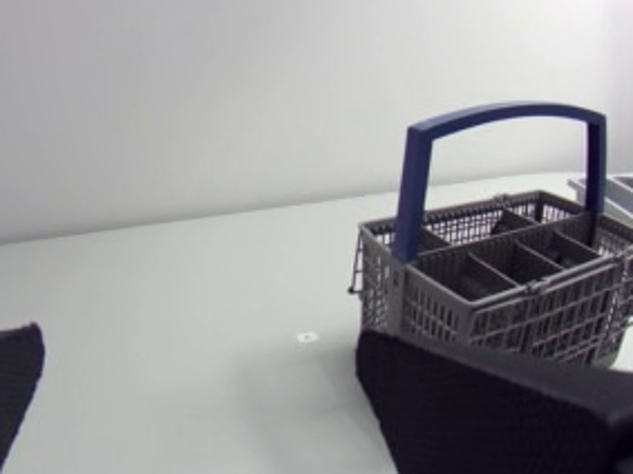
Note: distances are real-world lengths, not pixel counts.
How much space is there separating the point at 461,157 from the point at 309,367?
63.2cm

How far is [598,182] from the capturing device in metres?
0.40

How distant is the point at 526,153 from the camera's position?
985 mm

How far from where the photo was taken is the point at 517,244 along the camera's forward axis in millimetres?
392

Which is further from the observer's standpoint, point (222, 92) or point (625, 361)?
point (222, 92)

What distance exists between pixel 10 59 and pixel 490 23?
2.715ft

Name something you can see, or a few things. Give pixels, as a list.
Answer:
- basket (504, 276)

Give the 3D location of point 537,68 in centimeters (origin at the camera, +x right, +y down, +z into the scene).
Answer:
(46.5, -32.7, 92.5)

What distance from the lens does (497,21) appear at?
2.810 ft

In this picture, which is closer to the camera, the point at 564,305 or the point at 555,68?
the point at 564,305

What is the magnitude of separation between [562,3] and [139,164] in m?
0.90

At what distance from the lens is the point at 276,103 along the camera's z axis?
77.3cm

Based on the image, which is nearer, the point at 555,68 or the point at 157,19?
the point at 157,19

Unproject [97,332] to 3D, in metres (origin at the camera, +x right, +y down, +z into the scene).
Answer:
(-0.216, 0.098, 0.468)

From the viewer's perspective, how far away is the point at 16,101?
0.63m

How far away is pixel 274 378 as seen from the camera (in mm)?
411

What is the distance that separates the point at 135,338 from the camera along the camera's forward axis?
46.3 cm

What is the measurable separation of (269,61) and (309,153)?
6.42 inches
